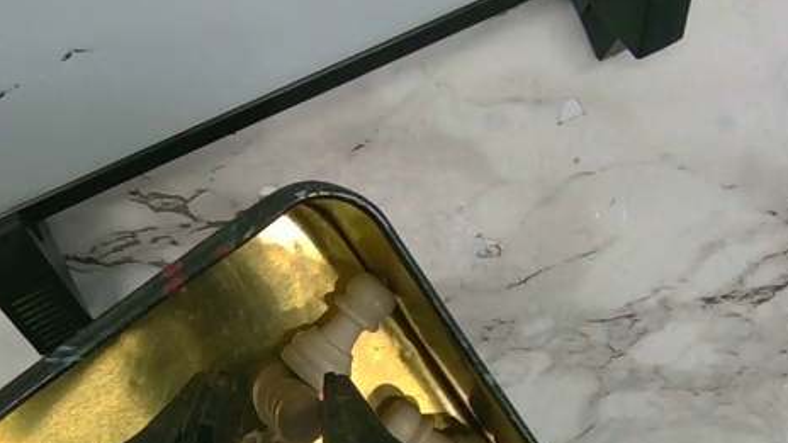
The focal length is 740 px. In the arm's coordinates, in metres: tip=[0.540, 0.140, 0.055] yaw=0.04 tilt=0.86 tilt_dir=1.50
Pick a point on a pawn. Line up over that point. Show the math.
Pawn: at (320, 350)
Going straight down, the gripper lands at: (266, 375)
Error right in the picture ≈ 0.011 m
Error up in the picture ≈ 0.006 m
Picture right, in the arm's axes = (cos(yaw), sin(yaw)) = (cos(0.04), sin(0.04)) = (0.999, 0.040)
Picture up, in the arm's axes = (-sin(yaw), cos(yaw)) = (-0.040, 0.999)
Move = error right × picture right + error up × picture up = 0.011 × (0.999, 0.040) + 0.006 × (-0.040, 0.999) = (0.011, 0.006) m
Target = tip + move = (0.540, 0.140) + (0.011, 0.006) = (0.551, 0.146) m
Length of the move = √(0.011² + 0.006²) = 0.013 m
Lined up before the move (within 0.02 m)? 0.013 < 0.02, so yes
